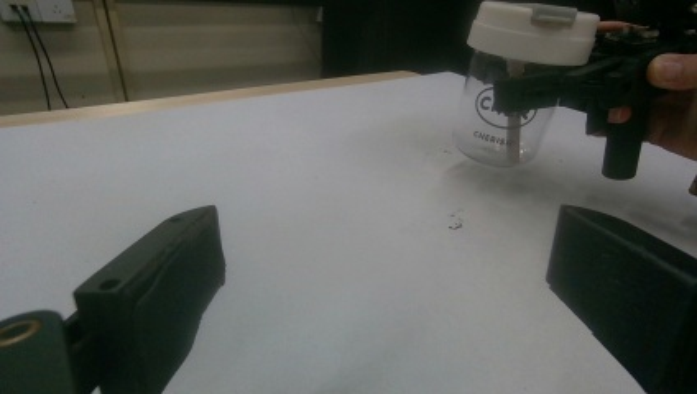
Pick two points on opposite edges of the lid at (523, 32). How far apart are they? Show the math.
Real size ~ 7.9 cm
Edge pixels: (472, 27), (594, 40)
Apparent size = sqrt((594 - 472)**2 + (40 - 27)**2) = 123 px
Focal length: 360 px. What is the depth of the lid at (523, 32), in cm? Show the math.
Depth = focal length * real size / apparent size = 360 * 7.9 / 123 = 23.1 cm
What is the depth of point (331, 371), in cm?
15.3
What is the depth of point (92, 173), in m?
0.264
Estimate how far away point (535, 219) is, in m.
0.275
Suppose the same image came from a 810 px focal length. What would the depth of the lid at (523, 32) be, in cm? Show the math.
Depth = focal length * real size / apparent size = 810 * 7.9 / 123 = 52.0 cm
